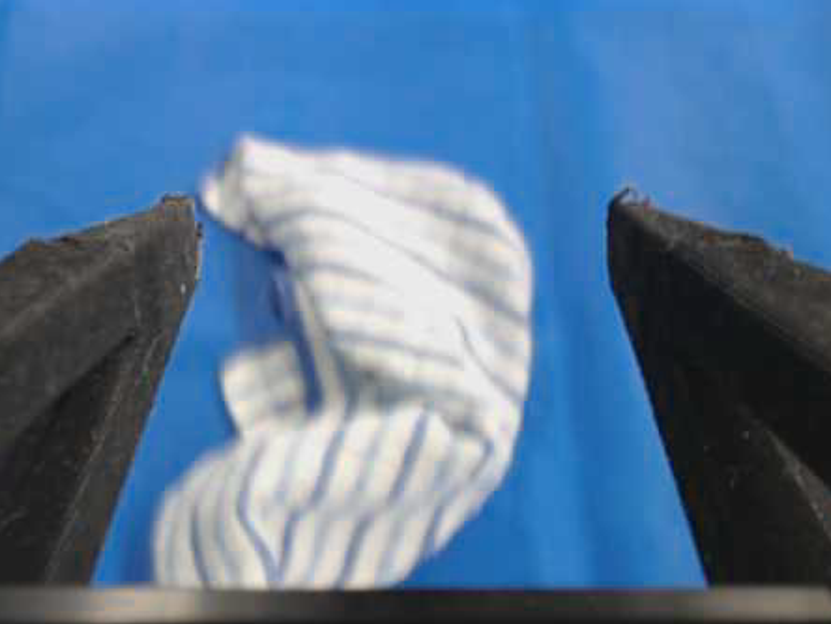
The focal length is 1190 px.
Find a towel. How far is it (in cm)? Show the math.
Location: (388, 362)
Edges: (225, 362), (523, 406)
Size in the image = sqrt((523 - 225)**2 + (406 - 362)**2) = 301 px
Actual size ~ 12.2 cm
Depth = focal length * actual size / size in the image = 1190 * 12.2 / 301 = 48.2 cm
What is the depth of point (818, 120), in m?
0.57
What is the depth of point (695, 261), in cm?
12.9
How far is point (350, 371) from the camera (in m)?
0.47
